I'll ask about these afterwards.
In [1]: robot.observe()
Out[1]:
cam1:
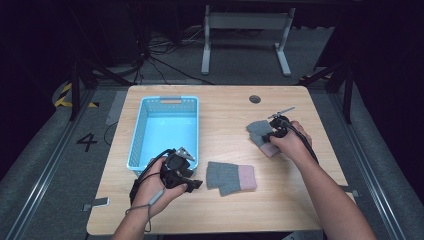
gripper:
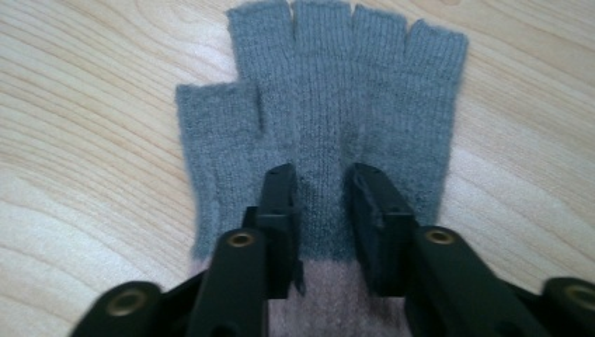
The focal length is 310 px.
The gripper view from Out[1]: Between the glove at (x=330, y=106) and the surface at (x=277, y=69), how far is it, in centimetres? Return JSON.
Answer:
{"estimate_cm": 2.5}
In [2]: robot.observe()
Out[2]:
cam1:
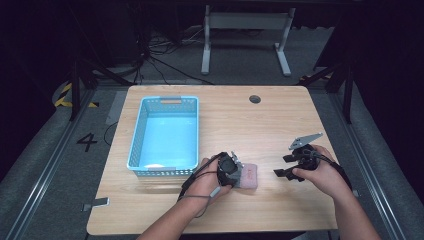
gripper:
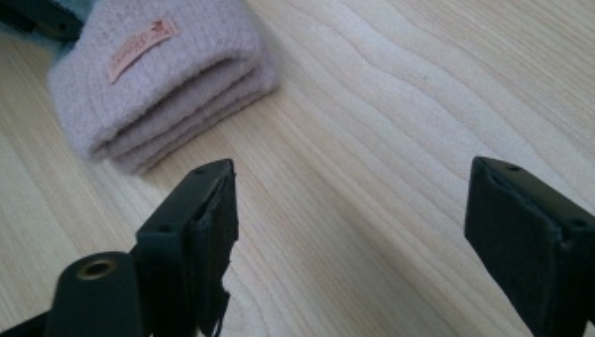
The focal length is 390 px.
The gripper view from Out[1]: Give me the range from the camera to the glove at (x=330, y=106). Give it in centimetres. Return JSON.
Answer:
{"estimate_cm": 9.9}
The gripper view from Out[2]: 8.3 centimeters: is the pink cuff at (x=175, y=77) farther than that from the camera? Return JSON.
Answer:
{"estimate": true}
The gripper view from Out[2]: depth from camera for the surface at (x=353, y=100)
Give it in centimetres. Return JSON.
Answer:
{"estimate_cm": 16.4}
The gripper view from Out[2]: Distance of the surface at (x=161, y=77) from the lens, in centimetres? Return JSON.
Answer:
{"estimate_cm": 14.2}
